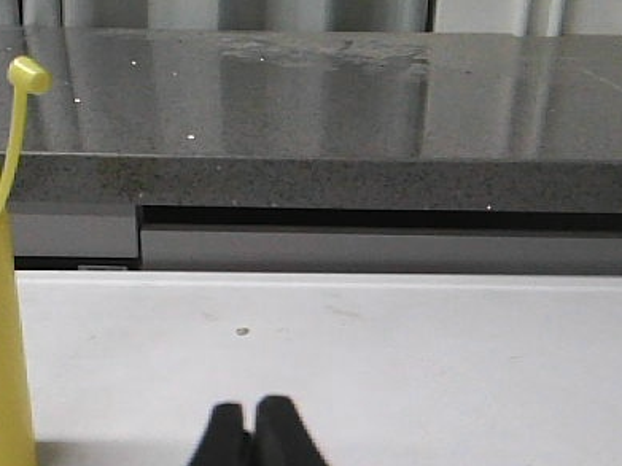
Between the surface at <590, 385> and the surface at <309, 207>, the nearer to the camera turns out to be the surface at <590, 385>.
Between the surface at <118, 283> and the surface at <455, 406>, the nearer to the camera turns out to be the surface at <455, 406>.
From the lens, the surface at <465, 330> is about 54 centimetres away.
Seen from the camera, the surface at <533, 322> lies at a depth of 56 centimetres.
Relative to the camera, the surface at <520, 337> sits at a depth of 53 centimetres.
